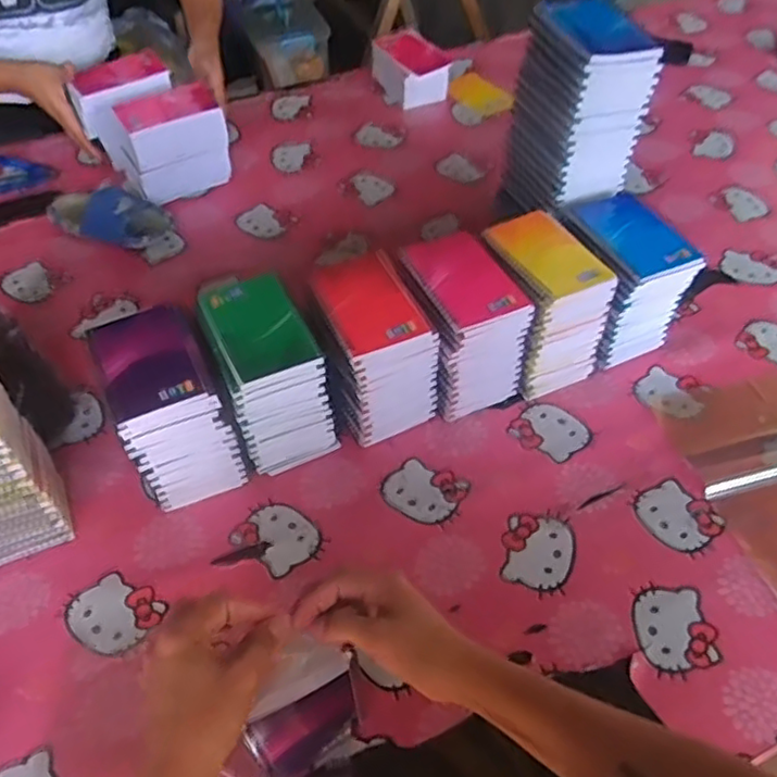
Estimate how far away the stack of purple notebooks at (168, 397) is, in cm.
67.6
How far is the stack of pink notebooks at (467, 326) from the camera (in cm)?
75.7
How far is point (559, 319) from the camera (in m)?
0.72
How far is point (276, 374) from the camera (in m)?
0.67
